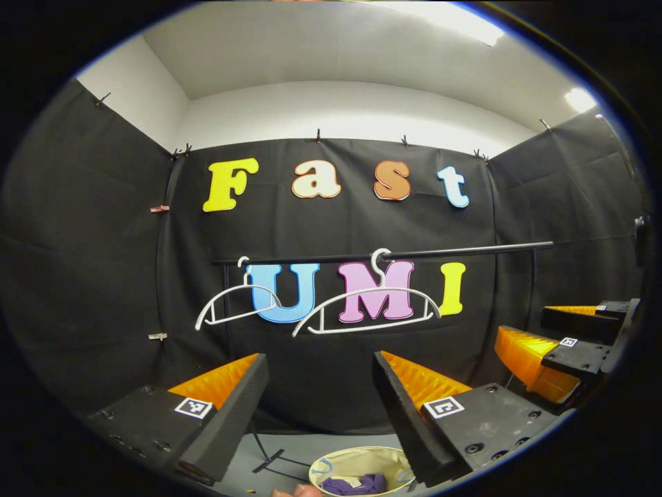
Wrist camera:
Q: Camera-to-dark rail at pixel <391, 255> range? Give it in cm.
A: ~48.2cm
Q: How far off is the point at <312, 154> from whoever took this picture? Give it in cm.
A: ~107.4cm
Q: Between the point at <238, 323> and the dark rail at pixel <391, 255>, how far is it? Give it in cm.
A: ~80.7cm
